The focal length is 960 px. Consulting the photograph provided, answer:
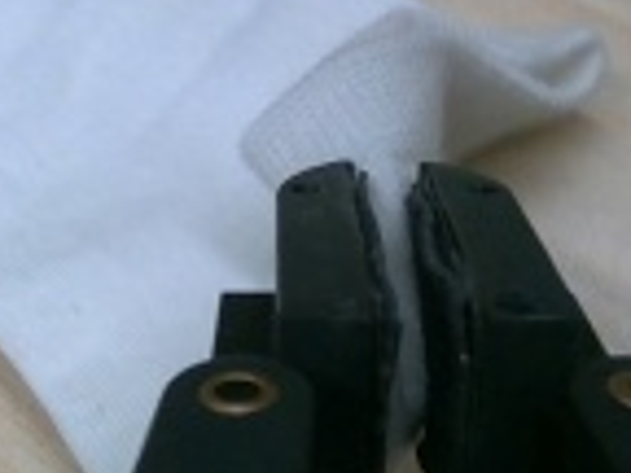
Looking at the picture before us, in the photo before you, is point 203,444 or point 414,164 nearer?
point 203,444

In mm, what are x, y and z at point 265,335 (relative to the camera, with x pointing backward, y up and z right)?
(-80, -8, -4)

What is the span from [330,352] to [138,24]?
0.087 m

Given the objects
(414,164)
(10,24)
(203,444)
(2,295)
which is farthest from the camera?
(10,24)

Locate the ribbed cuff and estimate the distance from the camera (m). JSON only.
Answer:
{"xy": [361, 107], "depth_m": 0.101}

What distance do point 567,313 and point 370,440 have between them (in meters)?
0.018

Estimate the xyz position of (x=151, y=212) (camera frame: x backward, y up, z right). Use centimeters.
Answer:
(-12.2, 0.3, -2.1)

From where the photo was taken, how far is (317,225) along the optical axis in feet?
0.278

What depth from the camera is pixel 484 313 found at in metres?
0.071

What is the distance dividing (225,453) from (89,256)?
0.063 m

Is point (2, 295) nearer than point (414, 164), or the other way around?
point (414, 164)

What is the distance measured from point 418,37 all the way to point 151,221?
0.041m

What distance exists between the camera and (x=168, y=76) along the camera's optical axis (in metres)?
0.137

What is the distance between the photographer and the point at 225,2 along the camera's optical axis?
143 mm

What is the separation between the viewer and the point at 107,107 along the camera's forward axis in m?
0.138

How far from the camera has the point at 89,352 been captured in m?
0.112

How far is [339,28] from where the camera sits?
137mm

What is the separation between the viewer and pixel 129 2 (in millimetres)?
148
